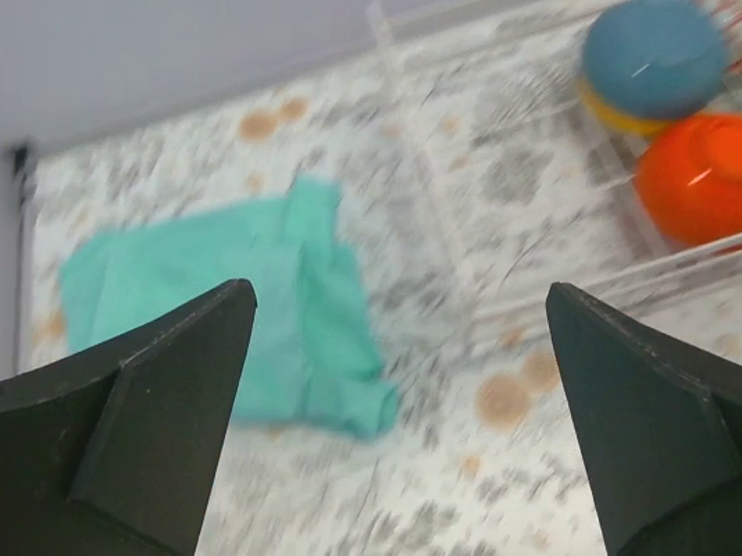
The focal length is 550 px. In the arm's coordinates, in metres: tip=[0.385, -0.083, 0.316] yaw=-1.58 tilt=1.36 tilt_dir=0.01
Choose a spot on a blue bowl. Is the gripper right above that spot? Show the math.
Blue bowl: pixel (655, 52)
Going straight down, the gripper lands at: (438, 433)
Error right in the picture ≈ 0.176 m
Error up in the picture ≈ 0.256 m
Picture right, in the arm's axes = (cos(yaw), sin(yaw)) = (cos(-1.58), sin(-1.58)) = (-0.009, -1.000)
Picture up, in the arm's axes = (-sin(yaw), cos(yaw)) = (1.000, -0.009)
Move = error right × picture right + error up × picture up = 0.176 × (-0.009, -1.000) + 0.256 × (1.000, -0.009) = (0.254, -0.178) m
New position = tip + move = (0.385, -0.083) + (0.254, -0.178) = (0.639, -0.261) m
Length of the move = √(0.254² + (-0.178)²) = 0.310 m
Lined up (within 0.02 m)? 0.310 ≥ 0.02, so no
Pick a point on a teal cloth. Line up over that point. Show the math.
Teal cloth: pixel (311, 371)
Going straight down, the gripper lands at: (438, 433)
Error right in the picture ≈ -0.089 m
Error up in the picture ≈ 0.038 m
Picture right, in the arm's axes = (cos(yaw), sin(yaw)) = (cos(-1.58), sin(-1.58)) = (-0.009, -1.000)
Picture up, in the arm's axes = (-sin(yaw), cos(yaw)) = (1.000, -0.009)
Move = error right × picture right + error up × picture up = -0.089 × (-0.009, -1.000) + 0.038 × (1.000, -0.009) = (0.039, 0.089) m
New position = tip + move = (0.385, -0.083) + (0.039, 0.089) = (0.424, 0.006) m
Length of the move = √(0.039² + 0.089²) = 0.097 m
Lined up before moving (within 0.02 m)? 0.097 ≥ 0.02, so no
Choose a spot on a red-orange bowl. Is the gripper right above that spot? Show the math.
Red-orange bowl: pixel (716, 177)
Going straight down, the gripper lands at: (438, 433)
Error right in the picture ≈ 0.198 m
Error up in the picture ≈ 0.150 m
Picture right, in the arm's axes = (cos(yaw), sin(yaw)) = (cos(-1.58), sin(-1.58)) = (-0.009, -1.000)
Picture up, in the arm's axes = (-sin(yaw), cos(yaw)) = (1.000, -0.009)
Move = error right × picture right + error up × picture up = 0.198 × (-0.009, -1.000) + 0.150 × (1.000, -0.009) = (0.148, -0.199) m
New position = tip + move = (0.385, -0.083) + (0.148, -0.199) = (0.533, -0.282) m
Length of the move = √(0.148² + (-0.199)²) = 0.248 m
Lined up (within 0.02 m)? 0.248 ≥ 0.02, so no
